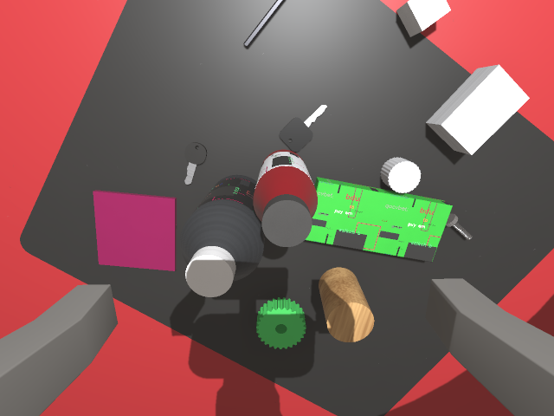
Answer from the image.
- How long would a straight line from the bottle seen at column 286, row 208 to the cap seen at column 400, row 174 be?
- 17.1 centimeters
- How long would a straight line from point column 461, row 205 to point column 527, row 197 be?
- 6.9 centimeters
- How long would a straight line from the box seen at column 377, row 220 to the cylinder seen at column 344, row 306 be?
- 9.3 centimeters
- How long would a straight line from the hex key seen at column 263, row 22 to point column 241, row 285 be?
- 27.4 centimeters
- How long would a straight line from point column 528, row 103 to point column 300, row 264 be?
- 28.1 centimeters
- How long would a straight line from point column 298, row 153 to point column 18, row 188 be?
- 30.0 centimeters
